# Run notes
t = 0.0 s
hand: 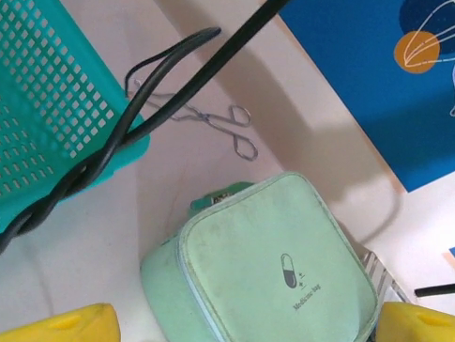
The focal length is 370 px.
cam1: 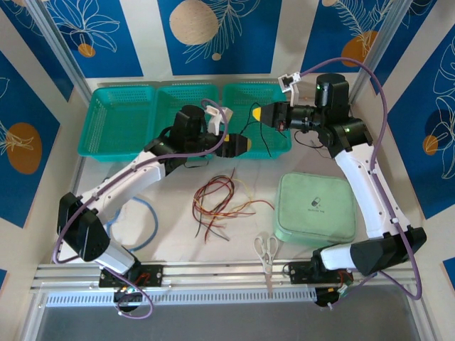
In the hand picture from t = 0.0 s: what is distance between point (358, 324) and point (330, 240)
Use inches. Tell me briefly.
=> I'd say 4 inches.
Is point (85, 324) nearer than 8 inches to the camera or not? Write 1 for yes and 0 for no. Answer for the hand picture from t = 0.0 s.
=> 1
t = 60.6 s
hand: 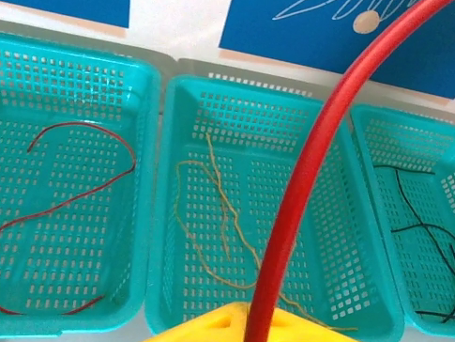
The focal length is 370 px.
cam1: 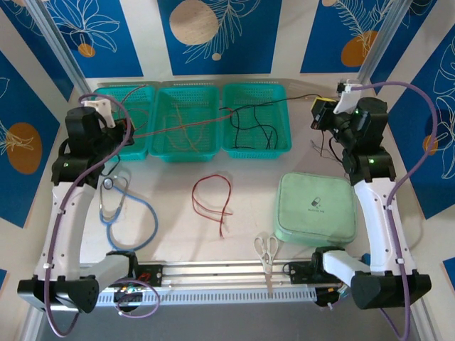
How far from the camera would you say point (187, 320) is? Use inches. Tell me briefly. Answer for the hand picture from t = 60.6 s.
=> I'd say 16 inches.
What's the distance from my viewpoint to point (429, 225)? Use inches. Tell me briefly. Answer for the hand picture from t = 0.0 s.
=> About 25 inches.
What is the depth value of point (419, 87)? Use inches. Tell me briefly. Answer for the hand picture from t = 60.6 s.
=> Somewhere near 24 inches.
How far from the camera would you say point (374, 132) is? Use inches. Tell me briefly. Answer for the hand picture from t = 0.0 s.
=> Roughly 24 inches.
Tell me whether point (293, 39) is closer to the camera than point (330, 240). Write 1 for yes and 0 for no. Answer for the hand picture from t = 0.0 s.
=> 0
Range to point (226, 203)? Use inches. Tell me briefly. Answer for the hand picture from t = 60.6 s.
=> Its depth is about 20 inches.
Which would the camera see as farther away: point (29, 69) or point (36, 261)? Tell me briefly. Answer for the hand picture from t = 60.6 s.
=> My answer is point (29, 69).
